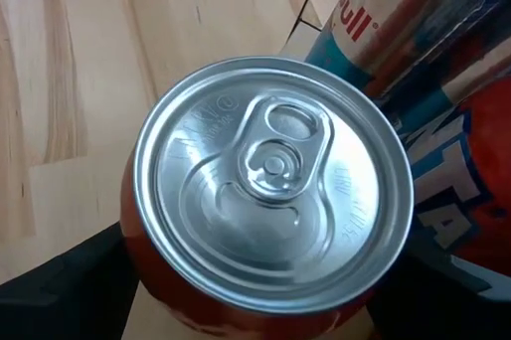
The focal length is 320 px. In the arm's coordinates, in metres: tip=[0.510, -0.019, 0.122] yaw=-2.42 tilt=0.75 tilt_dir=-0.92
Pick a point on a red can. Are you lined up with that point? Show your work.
Red can: pixel (267, 194)
Spot straight below the gripper: (251, 231)
Error right in the picture ≈ -0.003 m
Error up in the picture ≈ 0.000 m
Picture right, in the arm's axes = (cos(yaw), sin(yaw)) = (cos(-2.42), sin(-2.42)) = (-0.751, -0.661)
Picture up, in the arm's axes = (-sin(yaw), cos(yaw)) = (0.661, -0.751)
Move = error right × picture right + error up × picture up = -0.003 × (-0.751, -0.661) + 0.000 × (0.661, -0.751) = (0.002, 0.002) m
New position = tip + move = (0.510, -0.019) + (0.002, 0.002) = (0.512, -0.017) m
Distance to move = √(0.002² + 0.002²) = 0.003 m
Lined up (within 0.02 m)? 0.003 < 0.02, so yes
